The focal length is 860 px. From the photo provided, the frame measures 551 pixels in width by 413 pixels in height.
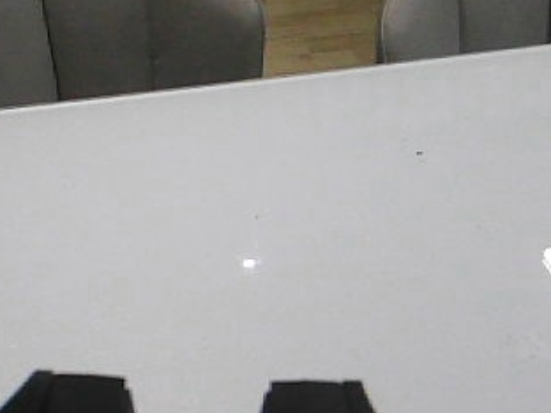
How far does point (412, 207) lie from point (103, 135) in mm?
295

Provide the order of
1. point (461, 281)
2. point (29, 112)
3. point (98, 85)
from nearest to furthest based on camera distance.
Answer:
point (461, 281), point (29, 112), point (98, 85)

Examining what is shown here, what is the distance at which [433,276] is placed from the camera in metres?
0.601

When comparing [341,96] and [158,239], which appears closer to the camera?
[158,239]

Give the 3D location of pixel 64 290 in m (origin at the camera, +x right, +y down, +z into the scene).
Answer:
(-0.148, 0.059, 0.596)

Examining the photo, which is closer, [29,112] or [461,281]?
[461,281]

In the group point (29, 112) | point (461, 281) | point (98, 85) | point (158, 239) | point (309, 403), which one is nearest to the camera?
point (309, 403)

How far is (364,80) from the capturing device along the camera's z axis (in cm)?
86.5

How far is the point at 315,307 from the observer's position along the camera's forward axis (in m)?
0.574

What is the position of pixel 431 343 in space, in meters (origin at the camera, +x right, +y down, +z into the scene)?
(0.096, 0.085, 0.544)

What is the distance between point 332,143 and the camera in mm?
763

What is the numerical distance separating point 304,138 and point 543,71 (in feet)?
0.851

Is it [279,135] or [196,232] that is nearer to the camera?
[196,232]

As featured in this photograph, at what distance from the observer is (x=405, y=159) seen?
73.7cm

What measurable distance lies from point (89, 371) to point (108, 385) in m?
0.454

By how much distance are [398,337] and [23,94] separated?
2.280 feet

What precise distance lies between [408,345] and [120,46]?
67.4 centimetres

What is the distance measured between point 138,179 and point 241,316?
20.4 centimetres

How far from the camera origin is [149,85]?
43.37 inches

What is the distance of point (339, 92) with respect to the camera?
33.24 inches

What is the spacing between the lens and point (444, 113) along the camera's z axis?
80.1 cm

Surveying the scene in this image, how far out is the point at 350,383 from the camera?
110 mm

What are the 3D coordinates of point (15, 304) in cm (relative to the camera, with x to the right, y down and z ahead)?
(-17.9, 6.7, 58.3)
